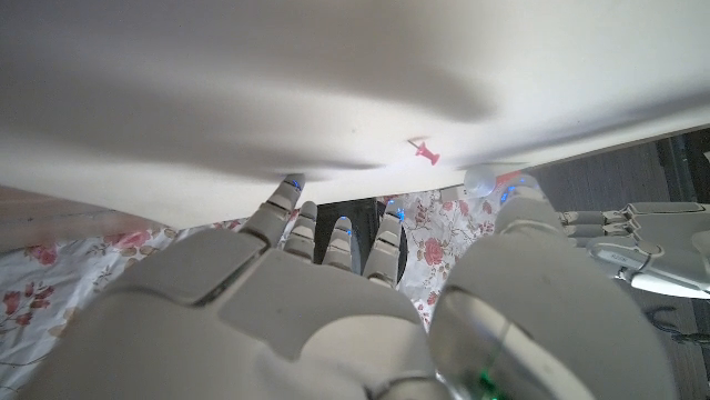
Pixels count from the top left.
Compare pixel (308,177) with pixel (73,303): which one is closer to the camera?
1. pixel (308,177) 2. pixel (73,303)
1
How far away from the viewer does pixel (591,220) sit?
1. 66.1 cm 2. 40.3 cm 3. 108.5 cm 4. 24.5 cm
4
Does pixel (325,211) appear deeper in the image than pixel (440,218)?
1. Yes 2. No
2
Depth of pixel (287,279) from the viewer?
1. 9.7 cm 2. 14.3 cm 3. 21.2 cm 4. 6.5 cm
4
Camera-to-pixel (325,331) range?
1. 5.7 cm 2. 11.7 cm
1
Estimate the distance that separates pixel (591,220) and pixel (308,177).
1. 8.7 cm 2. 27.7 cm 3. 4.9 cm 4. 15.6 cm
2
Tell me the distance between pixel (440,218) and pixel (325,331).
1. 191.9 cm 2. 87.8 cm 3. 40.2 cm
2
